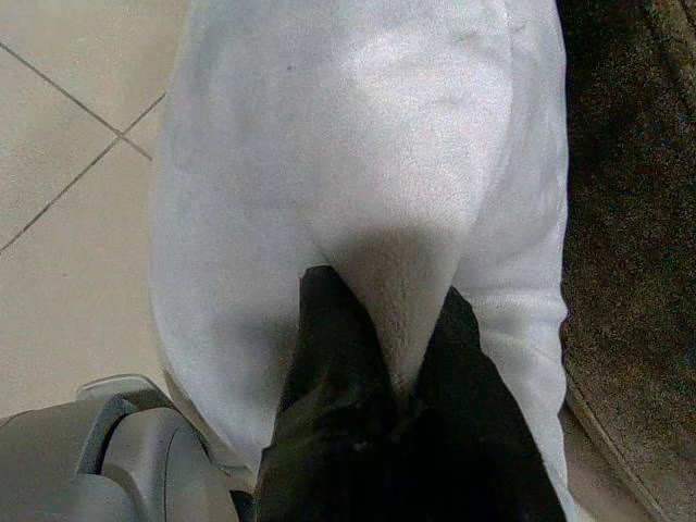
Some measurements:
Prompt: Which is further off, the surface at (94, 131) or the surface at (531, 383)?
Response: The surface at (94, 131)

Prompt: Estimate the camera's range to the surface at (388, 148). I need it in centimetres.
Response: Approximately 7.1cm

Prompt: How far would I have to move to get from the surface at (223, 235) to the surface at (334, 26) in a straight line in centimetres?
Response: Approximately 5.2cm

Prompt: Could you figure out which of the surface at (402, 185) and the surface at (223, 235) is farther away?
Response: The surface at (223, 235)

Prompt: Say the depth of the surface at (339, 198). I need it in centimetres.
Response: Approximately 7.5cm

